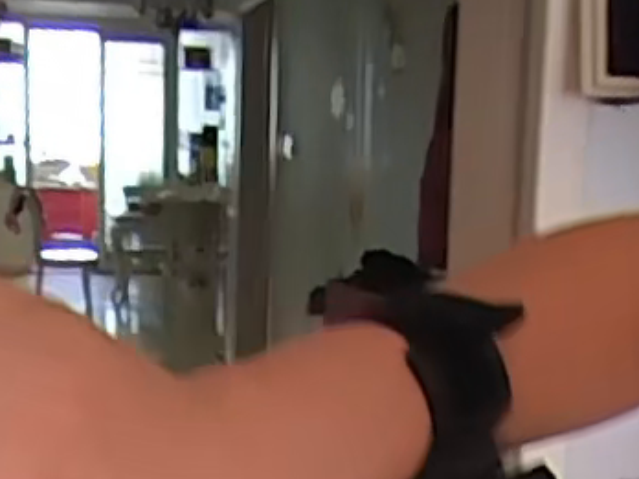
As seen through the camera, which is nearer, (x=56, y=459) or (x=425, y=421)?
(x=56, y=459)

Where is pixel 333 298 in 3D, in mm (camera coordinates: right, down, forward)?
(29, 124, 2220)

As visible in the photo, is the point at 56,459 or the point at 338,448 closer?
the point at 56,459

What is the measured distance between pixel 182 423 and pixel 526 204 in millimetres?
914

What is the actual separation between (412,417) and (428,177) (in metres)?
1.55

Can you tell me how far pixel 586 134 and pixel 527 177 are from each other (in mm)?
78

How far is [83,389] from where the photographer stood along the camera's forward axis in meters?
0.26

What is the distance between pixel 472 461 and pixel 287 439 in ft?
0.25

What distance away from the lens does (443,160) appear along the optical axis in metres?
1.80

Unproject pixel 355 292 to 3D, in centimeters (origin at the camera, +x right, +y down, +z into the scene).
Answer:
(7.6, 11.3, 223.8)

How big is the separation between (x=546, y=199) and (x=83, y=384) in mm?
967

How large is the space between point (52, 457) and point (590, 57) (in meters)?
0.94

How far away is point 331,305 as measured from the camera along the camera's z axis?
2.25 meters

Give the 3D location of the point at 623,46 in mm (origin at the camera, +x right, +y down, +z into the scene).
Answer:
(312, -198, 1102)

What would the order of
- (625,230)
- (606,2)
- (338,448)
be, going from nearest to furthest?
(338,448), (625,230), (606,2)

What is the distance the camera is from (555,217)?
1.19 meters

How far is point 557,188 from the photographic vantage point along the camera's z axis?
1170 mm

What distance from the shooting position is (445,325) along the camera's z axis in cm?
36.5

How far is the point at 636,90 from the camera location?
44.44 inches

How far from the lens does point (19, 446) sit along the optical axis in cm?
24.2

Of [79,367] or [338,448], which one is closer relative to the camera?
[79,367]

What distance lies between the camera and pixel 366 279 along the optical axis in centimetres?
229.6

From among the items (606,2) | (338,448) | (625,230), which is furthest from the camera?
(606,2)
